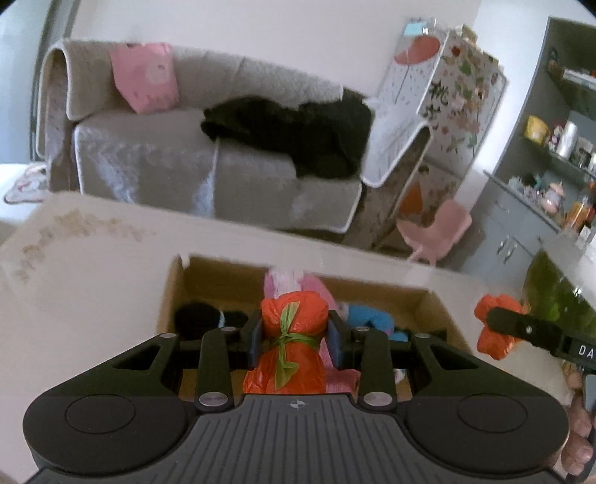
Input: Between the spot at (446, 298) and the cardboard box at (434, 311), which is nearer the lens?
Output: The cardboard box at (434, 311) is the nearer one.
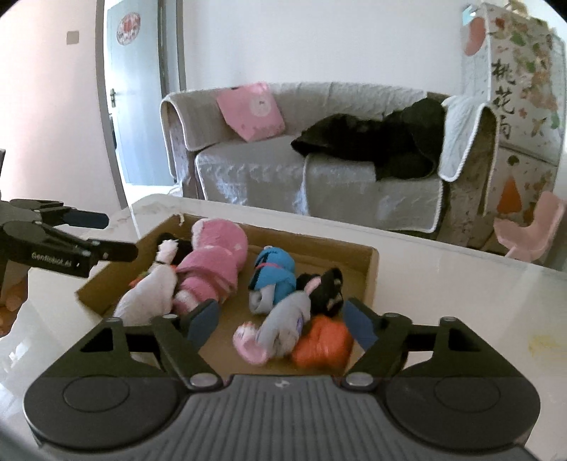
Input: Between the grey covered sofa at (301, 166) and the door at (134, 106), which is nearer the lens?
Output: The grey covered sofa is the nearer one.
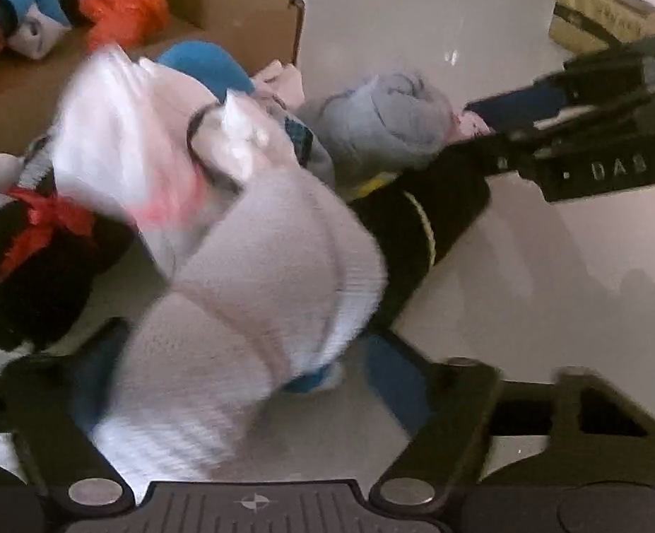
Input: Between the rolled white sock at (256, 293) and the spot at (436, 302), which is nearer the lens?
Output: The rolled white sock at (256, 293) is the nearer one.
